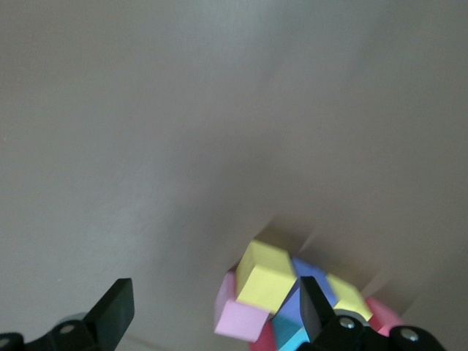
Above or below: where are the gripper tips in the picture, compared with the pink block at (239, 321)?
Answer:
above
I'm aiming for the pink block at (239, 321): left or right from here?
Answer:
right
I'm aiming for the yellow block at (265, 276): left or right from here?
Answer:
right
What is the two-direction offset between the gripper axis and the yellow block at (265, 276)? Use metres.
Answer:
0.051 to the right and 0.089 down
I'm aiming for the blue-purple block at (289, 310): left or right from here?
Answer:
right
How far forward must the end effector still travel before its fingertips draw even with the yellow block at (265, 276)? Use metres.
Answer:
0.186
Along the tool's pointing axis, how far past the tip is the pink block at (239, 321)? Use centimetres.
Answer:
20.4
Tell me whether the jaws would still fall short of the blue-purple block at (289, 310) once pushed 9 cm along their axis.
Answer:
yes
